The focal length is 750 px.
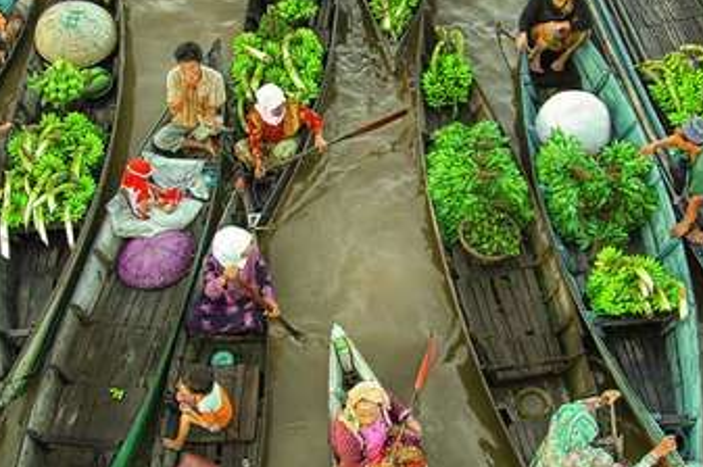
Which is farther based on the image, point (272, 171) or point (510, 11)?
point (510, 11)

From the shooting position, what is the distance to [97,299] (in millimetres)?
10012

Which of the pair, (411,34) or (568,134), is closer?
(568,134)

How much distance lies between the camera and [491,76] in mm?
13535

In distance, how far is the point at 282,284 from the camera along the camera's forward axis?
36.2ft

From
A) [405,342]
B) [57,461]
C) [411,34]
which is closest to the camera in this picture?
[57,461]

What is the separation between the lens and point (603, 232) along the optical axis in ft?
31.7

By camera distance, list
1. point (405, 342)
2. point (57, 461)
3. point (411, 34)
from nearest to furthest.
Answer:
point (57, 461), point (405, 342), point (411, 34)

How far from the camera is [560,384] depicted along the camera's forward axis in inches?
351

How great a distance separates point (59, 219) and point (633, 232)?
25.7 feet

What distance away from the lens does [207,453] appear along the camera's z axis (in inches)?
336

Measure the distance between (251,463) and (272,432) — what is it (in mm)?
1065

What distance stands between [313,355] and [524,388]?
2934 millimetres

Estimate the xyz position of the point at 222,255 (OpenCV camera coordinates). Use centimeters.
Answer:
(-152, 27, 886)

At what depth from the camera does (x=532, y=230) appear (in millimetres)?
10090

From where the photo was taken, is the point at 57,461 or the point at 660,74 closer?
the point at 57,461

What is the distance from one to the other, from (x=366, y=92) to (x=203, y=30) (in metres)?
3.70

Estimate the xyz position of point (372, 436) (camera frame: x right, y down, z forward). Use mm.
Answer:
(207, 1990, 7191)

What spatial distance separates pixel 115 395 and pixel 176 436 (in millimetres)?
1109

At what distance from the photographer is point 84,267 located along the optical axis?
1001 cm

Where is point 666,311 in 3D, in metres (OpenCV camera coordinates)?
(3.80, 0.95, 8.79)

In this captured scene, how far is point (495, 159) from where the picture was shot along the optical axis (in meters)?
10.0

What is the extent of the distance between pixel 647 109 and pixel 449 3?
17.5ft
